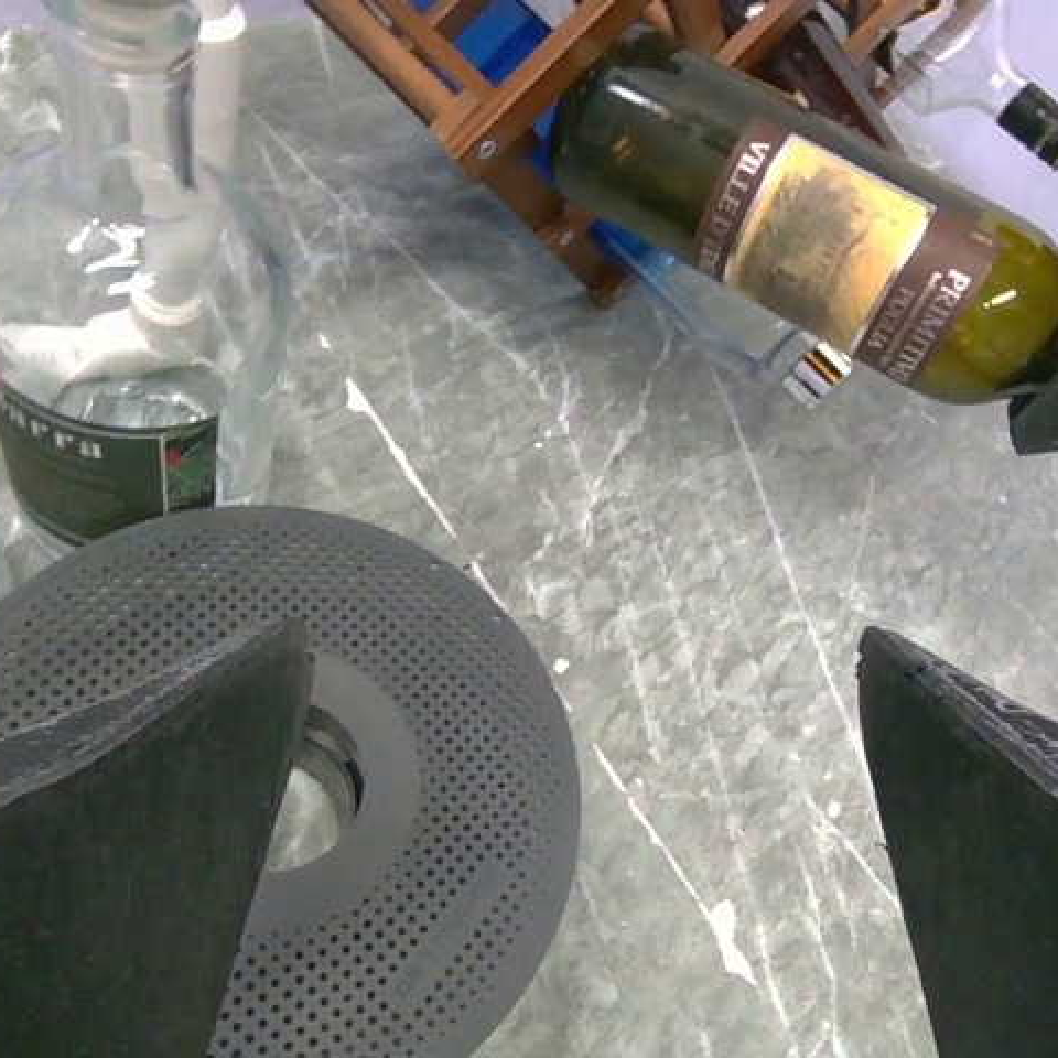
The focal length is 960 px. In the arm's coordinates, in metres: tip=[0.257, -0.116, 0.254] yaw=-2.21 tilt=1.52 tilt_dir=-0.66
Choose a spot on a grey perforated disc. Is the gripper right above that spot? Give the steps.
Grey perforated disc: pixel (397, 935)
Where the gripper would land: (394, 920)
Offset right in the image ≈ 0.002 m
Offset up in the image ≈ -0.004 m
Image right, in the arm's axes = (cos(yaw), sin(yaw)) = (cos(-2.21), sin(-2.21)) = (-0.597, -0.803)
Image up, in the arm's axes = (-sin(yaw), cos(yaw)) = (0.803, -0.597)
Move = offset right * image right + offset up * image up = 0.002 * (-0.597, -0.803) + (-0.004) * (0.803, -0.597) = (-0.004, 0.001) m
Goal = tip + move = (0.257, -0.116) + (-0.004, 0.001) = (0.253, -0.115) m
Length of the move = sqrt((-0.004)^2 + 0.001^2) = 0.004 m
Lined up (within 0.02 m)? 0.004 < 0.02, so yes
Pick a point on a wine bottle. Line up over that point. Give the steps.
Wine bottle: pixel (838, 232)
Where the gripper would land: (394, 920)
Offset right in the image ≈ 0.105 m
Offset up in the image ≈ 0.214 m
Image right, in the arm's axes = (cos(yaw), sin(yaw)) = (cos(-2.21), sin(-2.21)) = (-0.597, -0.803)
Image up, in the arm's axes = (-sin(yaw), cos(yaw)) = (0.803, -0.597)
Move = offset right * image right + offset up * image up = 0.105 * (-0.597, -0.803) + 0.214 * (0.803, -0.597) = (0.109, -0.212) m
Goal = tip + move = (0.257, -0.116) + (0.109, -0.212) = (0.366, -0.328) m
Length of the move = sqrt(0.109^2 + (-0.212)^2) = 0.238 m
Lined up already (within 0.02 m)? 0.238 >= 0.02, so no
